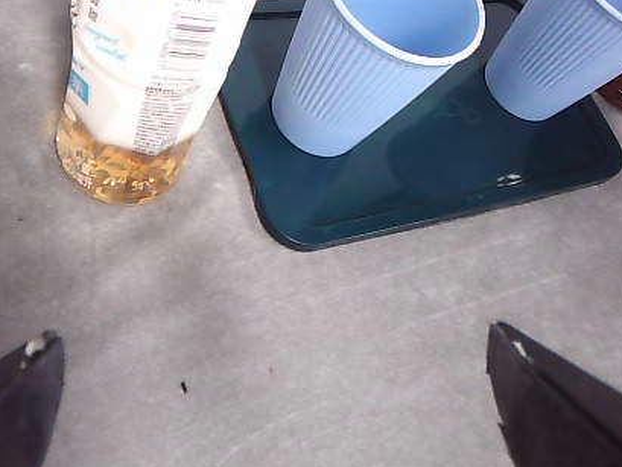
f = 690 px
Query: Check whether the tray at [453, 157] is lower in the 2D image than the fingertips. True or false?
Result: false
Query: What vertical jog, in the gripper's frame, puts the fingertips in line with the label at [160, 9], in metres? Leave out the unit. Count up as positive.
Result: 0.046
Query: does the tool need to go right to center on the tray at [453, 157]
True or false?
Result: true
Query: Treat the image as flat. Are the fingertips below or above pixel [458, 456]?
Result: above
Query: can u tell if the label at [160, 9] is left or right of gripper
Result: left
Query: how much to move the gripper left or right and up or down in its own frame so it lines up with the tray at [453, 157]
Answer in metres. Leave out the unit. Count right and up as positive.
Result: [0.105, -0.060]
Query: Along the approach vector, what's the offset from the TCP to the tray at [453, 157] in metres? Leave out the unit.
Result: 0.288
